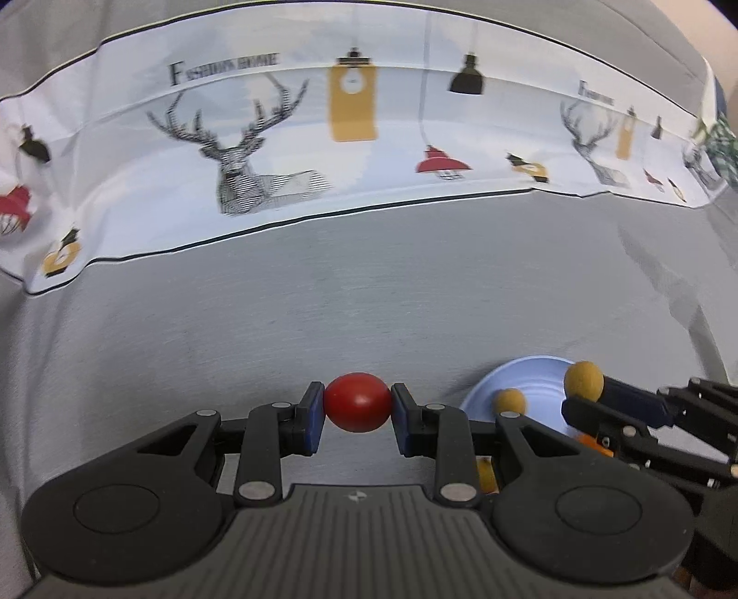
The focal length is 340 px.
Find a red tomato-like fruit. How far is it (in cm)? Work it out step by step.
Location: (357, 402)
Opposite edges: (357, 372), (357, 431)
Size in pixels = 431 - 372 = 59 px
Physical size ≈ 2.5 cm
Depth = focal length · physical size / size in pixels = 340 · 2.5 / 59 = 14.4 cm
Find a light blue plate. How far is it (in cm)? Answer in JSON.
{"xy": [536, 375], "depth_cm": 26.2}
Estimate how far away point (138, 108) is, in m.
0.284
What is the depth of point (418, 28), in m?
0.325
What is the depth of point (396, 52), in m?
0.347
